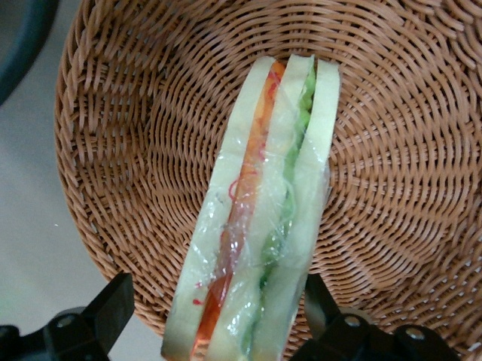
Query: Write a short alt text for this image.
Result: Wrapped sandwich in a woven basket
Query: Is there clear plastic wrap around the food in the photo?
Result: Yes, the food is wrapped in clear plastic.
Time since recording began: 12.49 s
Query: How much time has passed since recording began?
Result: 12.49 s have passed since recording began.
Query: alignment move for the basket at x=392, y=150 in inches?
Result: 4.0 to the right, then 2.8 up
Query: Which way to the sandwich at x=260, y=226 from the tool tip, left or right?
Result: right
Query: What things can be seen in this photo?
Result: A wrapped sandwich, a woven basket, two black gripper fingers, a pale surface and part of a dark curved object are in view.
